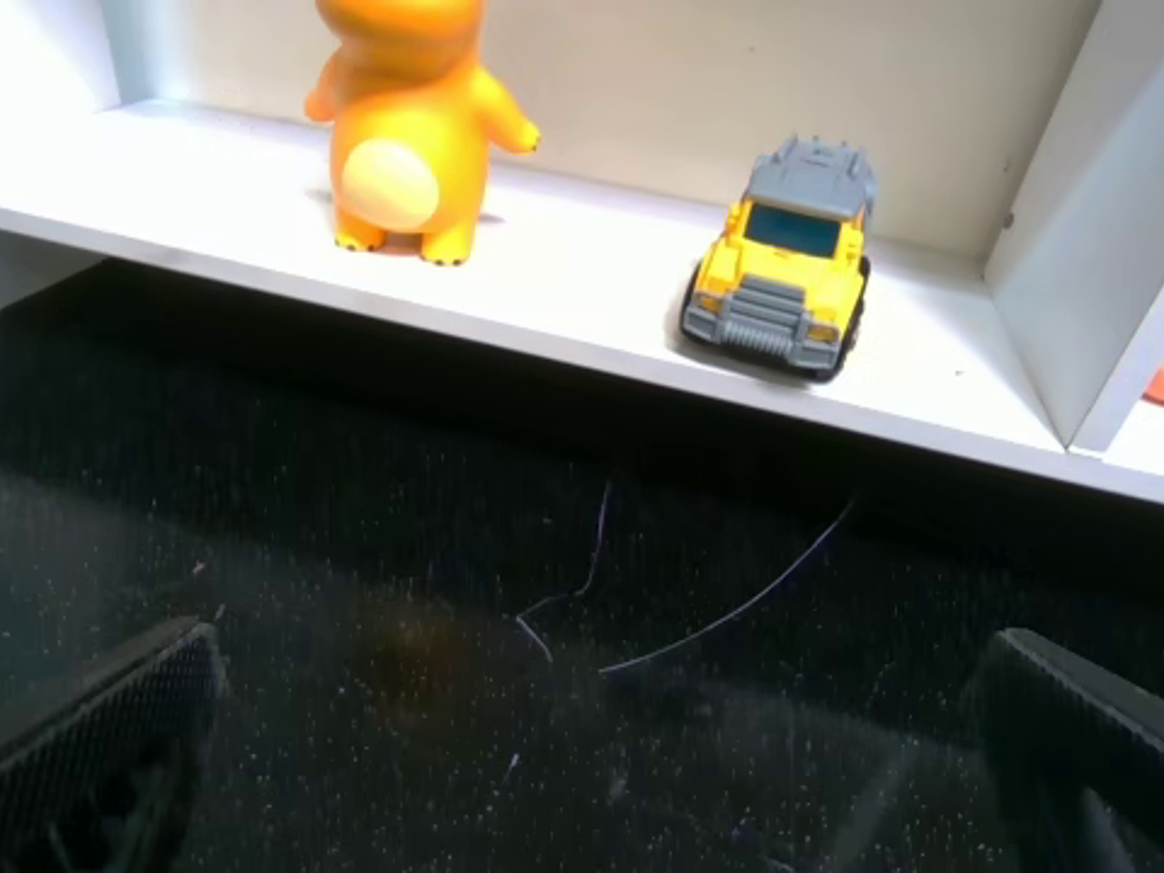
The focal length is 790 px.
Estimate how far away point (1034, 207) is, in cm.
35.5
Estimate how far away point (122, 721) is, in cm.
8.1
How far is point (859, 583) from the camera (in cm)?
33.7
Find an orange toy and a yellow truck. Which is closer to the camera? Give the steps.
Orange toy: pixel (418, 107), depth ≈ 30.4 cm
Yellow truck: pixel (774, 294), depth ≈ 27.3 cm
Comparison: 27.3 < 30.4
Answer: yellow truck
